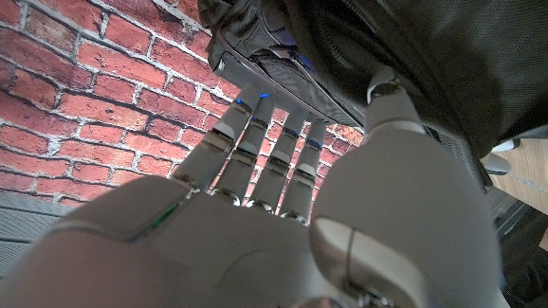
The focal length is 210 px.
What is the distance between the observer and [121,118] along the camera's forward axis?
64.3 cm

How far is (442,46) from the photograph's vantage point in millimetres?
118

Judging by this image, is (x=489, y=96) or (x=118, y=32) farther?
(x=118, y=32)

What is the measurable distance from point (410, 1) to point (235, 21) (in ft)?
0.625

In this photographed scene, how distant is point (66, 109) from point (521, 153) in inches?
39.47

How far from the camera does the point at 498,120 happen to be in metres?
0.146

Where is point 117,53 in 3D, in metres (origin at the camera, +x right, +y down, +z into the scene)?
(-0.391, -0.233, 0.556)

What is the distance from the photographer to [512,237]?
53.00 inches

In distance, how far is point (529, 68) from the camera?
11.9cm

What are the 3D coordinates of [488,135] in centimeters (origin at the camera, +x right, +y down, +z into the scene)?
(16.1, -1.3, 14.8)

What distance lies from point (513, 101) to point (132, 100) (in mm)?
762

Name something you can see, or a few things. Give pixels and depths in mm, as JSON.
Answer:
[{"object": "bag", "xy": [434, 45], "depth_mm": 117}]

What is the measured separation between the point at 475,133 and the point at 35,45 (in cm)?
81.0

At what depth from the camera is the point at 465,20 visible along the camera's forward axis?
4.04 inches

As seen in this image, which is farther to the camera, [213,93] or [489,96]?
[213,93]

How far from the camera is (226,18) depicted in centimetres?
26.8

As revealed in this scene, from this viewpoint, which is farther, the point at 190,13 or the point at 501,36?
the point at 190,13

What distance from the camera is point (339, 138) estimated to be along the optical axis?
1004 millimetres
